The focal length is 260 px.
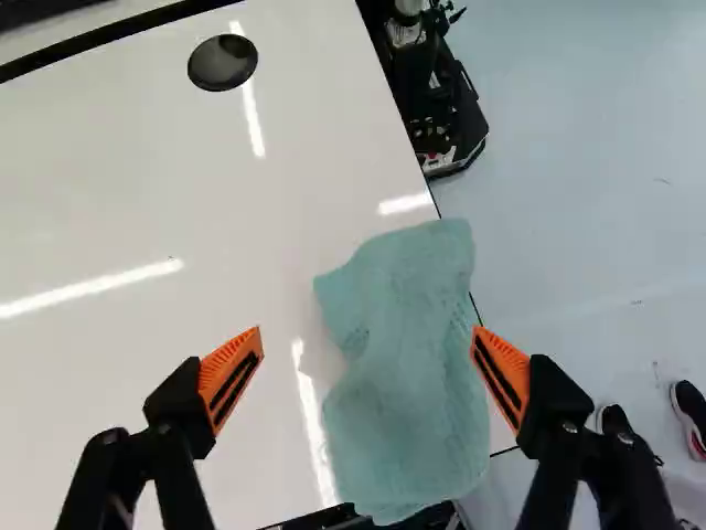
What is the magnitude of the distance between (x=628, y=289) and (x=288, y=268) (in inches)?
54.04

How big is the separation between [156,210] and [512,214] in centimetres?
118.4

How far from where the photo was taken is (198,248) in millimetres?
275

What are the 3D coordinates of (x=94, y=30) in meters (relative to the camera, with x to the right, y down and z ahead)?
(-0.364, -0.330, 0.330)

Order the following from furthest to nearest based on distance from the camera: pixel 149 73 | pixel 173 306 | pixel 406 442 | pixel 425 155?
1. pixel 425 155
2. pixel 149 73
3. pixel 173 306
4. pixel 406 442

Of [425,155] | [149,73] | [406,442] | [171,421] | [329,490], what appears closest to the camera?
[171,421]

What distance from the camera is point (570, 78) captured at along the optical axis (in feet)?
4.017

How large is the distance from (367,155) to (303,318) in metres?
0.192

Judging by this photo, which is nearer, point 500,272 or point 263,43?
point 263,43

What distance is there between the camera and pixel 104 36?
33.4 cm

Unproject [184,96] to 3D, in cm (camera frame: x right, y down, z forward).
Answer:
(-21.7, -21.7, 31.4)

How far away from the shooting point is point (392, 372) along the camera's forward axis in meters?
0.195

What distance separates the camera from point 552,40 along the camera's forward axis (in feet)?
4.158

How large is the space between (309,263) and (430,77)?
3.504ft

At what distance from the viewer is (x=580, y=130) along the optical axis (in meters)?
1.171

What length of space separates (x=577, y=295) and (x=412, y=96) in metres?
1.010

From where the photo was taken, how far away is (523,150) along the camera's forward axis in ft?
3.773

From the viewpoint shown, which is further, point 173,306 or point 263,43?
point 263,43

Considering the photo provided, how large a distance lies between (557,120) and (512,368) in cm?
152.0

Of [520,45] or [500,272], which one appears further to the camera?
[520,45]

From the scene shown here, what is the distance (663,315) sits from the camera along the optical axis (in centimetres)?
101.3

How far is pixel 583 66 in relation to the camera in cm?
123.9

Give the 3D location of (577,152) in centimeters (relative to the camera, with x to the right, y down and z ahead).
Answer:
(94.9, -54.1, 115.0)
